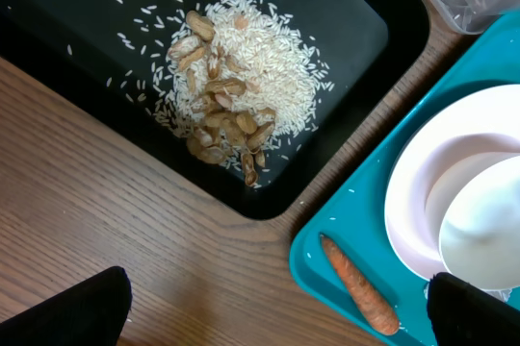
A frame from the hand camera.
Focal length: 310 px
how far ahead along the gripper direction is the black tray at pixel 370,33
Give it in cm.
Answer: Around 18.4 cm forward.
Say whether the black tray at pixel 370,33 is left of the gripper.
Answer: Nope.
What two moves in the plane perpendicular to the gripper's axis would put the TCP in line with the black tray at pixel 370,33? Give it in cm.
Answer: You'd move 6.7 cm right and 6.4 cm up.
